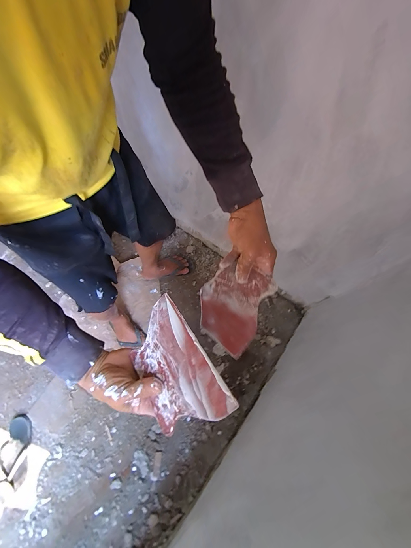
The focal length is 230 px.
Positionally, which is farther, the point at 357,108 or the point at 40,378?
the point at 40,378

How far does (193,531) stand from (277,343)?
0.71 metres

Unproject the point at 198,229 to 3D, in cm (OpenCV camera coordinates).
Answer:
(-3.8, -23.1, 121.6)

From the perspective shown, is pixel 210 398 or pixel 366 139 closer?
pixel 210 398

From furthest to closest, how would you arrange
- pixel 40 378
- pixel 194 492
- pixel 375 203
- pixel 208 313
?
pixel 40 378 > pixel 194 492 > pixel 375 203 > pixel 208 313

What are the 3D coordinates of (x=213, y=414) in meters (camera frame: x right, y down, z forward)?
(0.009, 0.168, 0.279)

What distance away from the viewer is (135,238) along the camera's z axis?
67.6 centimetres

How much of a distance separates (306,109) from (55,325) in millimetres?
631

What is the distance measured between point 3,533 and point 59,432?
0.33 m

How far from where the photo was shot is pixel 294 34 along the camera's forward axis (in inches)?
16.85

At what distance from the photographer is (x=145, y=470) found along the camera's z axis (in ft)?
3.01

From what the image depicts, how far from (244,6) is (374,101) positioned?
31.0 cm

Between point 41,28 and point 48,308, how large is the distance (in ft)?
1.01

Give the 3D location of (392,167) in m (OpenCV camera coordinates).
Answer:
(0.403, -0.230, 0.499)

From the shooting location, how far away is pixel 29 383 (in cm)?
103.1

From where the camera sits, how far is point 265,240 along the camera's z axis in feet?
1.25

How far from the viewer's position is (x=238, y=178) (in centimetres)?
36.2

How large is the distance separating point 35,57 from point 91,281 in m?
0.53

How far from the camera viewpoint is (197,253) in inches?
51.17

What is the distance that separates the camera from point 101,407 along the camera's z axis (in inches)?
39.63

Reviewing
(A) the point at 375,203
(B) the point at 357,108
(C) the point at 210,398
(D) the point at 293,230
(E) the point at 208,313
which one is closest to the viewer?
(C) the point at 210,398

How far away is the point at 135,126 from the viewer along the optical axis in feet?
2.85

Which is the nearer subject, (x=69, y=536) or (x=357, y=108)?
(x=357, y=108)
